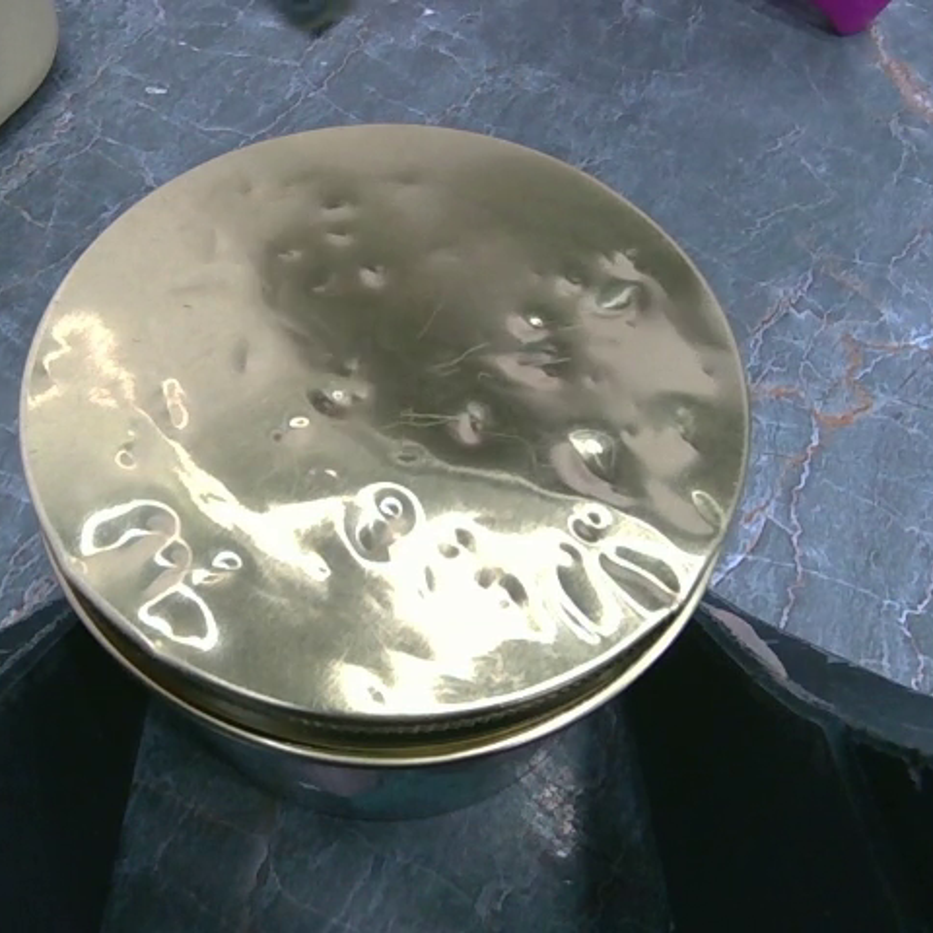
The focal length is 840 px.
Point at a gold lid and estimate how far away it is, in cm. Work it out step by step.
Pixel: (383, 393)
Opposite edges: (22, 429), (747, 429)
Apparent size = 747 - 22 = 725 px
Real size ≈ 7.8 cm
Depth = focal length × real size / apparent size = 840 × 7.8 / 725 = 9.0 cm
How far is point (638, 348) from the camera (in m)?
0.095
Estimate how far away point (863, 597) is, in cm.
15.2
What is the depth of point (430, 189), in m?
0.108
